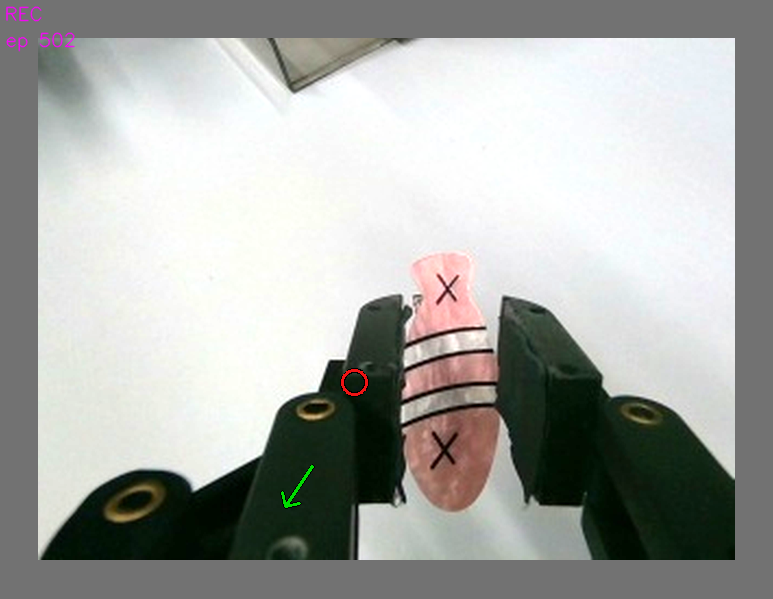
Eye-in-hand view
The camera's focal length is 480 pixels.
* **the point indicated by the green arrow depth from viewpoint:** 5.1 centimeters
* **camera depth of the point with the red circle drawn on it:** 7.1 centimeters
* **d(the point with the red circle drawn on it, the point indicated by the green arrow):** 2.3 centimeters
